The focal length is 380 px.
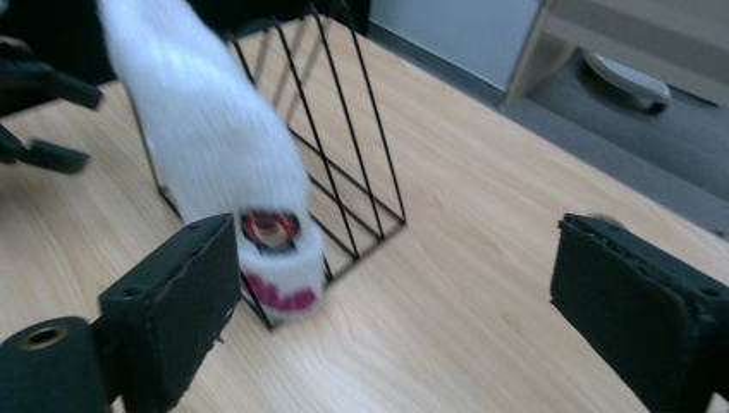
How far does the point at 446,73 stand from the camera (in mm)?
1606

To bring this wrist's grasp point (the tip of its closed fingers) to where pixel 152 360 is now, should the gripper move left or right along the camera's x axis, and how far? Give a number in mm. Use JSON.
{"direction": "left", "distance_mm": 43}

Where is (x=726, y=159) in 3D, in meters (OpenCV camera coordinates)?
(1.367, -0.177, 1.402)

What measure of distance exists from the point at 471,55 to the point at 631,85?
670 mm

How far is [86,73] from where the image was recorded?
1.32m

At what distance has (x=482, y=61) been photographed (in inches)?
58.34

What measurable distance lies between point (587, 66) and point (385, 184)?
1850 millimetres

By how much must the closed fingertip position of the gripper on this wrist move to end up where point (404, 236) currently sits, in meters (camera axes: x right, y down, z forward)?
(0.030, 0.022, 0.243)

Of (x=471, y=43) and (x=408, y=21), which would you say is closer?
(x=471, y=43)

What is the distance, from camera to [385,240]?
35.0 centimetres

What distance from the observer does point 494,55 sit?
1.43 m

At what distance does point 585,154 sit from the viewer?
1374 mm

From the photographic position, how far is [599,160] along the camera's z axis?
1351 mm

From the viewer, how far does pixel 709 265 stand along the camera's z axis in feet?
1.18

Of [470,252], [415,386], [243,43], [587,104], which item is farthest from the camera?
[587,104]

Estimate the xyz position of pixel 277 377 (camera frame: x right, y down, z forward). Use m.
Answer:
(-0.062, 0.124, 0.269)

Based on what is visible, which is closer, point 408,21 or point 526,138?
point 526,138

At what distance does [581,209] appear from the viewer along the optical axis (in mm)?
394

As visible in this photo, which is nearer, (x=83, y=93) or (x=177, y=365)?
(x=177, y=365)

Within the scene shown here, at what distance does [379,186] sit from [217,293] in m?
0.32

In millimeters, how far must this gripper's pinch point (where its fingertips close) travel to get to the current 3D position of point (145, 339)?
70

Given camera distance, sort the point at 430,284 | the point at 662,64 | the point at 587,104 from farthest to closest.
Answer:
the point at 587,104, the point at 662,64, the point at 430,284

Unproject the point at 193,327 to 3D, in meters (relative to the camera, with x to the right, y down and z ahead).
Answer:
(-0.033, 0.023, 0.071)

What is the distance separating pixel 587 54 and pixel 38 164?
1.95 m

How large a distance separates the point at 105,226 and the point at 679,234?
56.3 cm

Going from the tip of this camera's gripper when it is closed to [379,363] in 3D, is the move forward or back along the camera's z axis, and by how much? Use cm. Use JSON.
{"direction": "forward", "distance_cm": 16.8}

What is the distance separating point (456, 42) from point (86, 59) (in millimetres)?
1373
